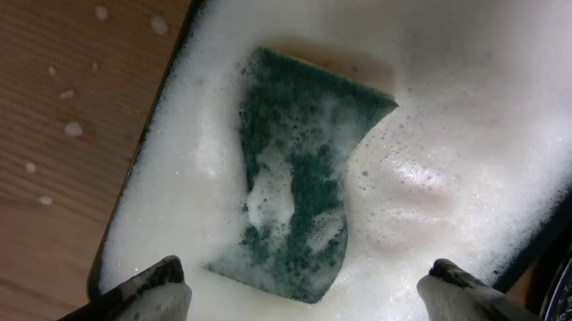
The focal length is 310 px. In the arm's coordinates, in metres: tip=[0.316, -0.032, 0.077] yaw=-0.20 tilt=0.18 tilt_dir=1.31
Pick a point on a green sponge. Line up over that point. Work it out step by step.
Green sponge: pixel (295, 175)
Spot straight below the gripper: (303, 202)
Gap right in the picture ≈ -0.004 m
Gap up in the picture ≈ 0.013 m
Picture right, in the arm's axes = (cos(yaw), sin(yaw)) = (cos(-0.20), sin(-0.20)) = (0.980, -0.199)
Picture up, in the arm's axes = (-sin(yaw), cos(yaw)) = (0.199, 0.980)
Move = gap right × picture right + gap up × picture up = -0.004 × (0.980, -0.199) + 0.013 × (0.199, 0.980) = (-0.001, 0.014) m
Target = tip + move = (0.316, -0.032) + (-0.001, 0.014) = (0.315, -0.018) m
Length of the move = √((-0.001)² + 0.014²) = 0.014 m
Lined up before moving (within 0.02 m)? 0.014 < 0.02, so yes
